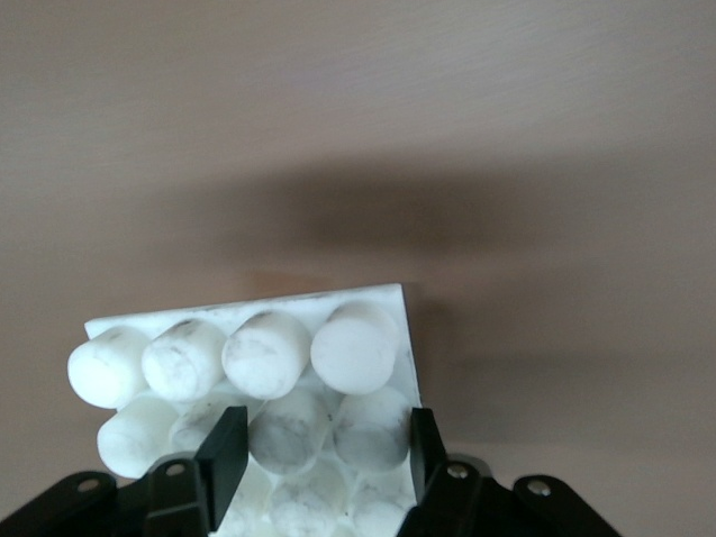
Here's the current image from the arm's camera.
pixel x=680, y=272 range from camera = 12.8 centimeters
pixel x=615, y=144 camera distance = 12.2 centimeters
pixel x=307, y=460 to pixel x=248, y=399 straight line = 3.1 centimeters
pixel x=248, y=399 distance to camera = 15.7 centimeters
viewer distance to pixel x=286, y=92 = 13.5 centimeters
range to pixel x=438, y=67 = 12.5 centimeters
